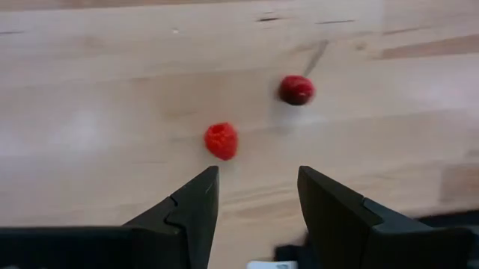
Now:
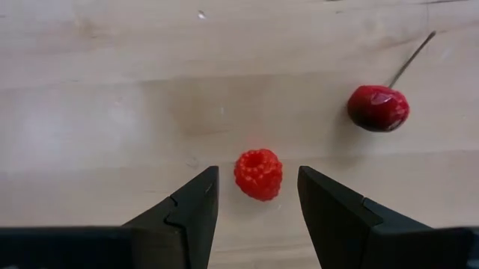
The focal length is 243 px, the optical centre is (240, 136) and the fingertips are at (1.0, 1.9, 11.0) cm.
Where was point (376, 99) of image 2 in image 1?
[295, 84]
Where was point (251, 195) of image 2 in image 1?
[216, 155]
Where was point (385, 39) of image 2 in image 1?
[297, 47]
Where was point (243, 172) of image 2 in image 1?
[210, 137]
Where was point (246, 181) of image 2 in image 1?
[212, 143]
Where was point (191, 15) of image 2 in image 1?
[168, 31]
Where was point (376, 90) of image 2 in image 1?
[296, 78]
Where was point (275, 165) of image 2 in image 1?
[232, 132]
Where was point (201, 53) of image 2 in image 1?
[176, 57]
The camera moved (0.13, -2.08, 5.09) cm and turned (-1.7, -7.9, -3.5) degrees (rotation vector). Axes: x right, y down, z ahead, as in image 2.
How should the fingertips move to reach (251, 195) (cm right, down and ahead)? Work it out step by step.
Match in image 1: (216, 155)
Lens distortion: small
Without the rotation = (216, 155) rotated by (1.7, 7.9, 3.5) degrees = (249, 147)
Parallax in y = 147 − 195 = -48 px
Pixels from centre = 147 − 136 = 11 px
Depth = (focal length × move down − pixels from centre × move ahead) ÷ parallax = (243 × (-2.08) − 11 × 5.09) ÷ (-48) = (-505.44 − 55.99) ÷ (-48) = -561.43 ÷ (-48) = 11.7 cm
Right of the camera = (x − centre x) × depth ÷ focal length = (251 − 240) × 11.7 ÷ 243 = 0.5 cm
Down from the camera = (y − centre y) × depth ÷ focal length = (195 − 136) × 11.7 ÷ 243 = 2.8 cm
Offset = (right, down, depth) − fingertips = (0.5, 2.8, 11.7) − (1.0, 1.9, 11.0) = (-0.5, 0.9, 0.7) cm
Would closing now pinch that exact spot? maybe
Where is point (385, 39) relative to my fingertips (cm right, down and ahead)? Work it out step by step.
Match in image 1: (297, 47)
Lens distortion: small
Without the rotation = (297, 47) rotated by (1.7, 7.9, 3.5) degrees = (341, 39)
Parallax in x = 341 − 385 = -44 px
Pixels from centre = 341 − 240 = 101 px
Depth = (focal length × move right − pixels from centre × move ahead) ÷ parallax = (243 × 0.13 − 101 × 5.09) ÷ (-44) = (31.59 − 514.09) ÷ (-44) = -482.5 ÷ (-44) = 11.0 cm
Right of the camera = (x − centre x) × depth ÷ focal length = (385 − 240) × 11.0 ÷ 243 = 6.6 cm
Down from the camera = (y − centre y) × depth ÷ focal length = (39 − 136) × 11.0 ÷ 243 = -4.4 cm
Offset = (right, down, depth) − fingertips = (6.6, -4.4, 11.0) − (1.0, 1.9, 11.0) = (5.6, -6.3, 0.0) cm
Would closing now pinch that exact spot? no
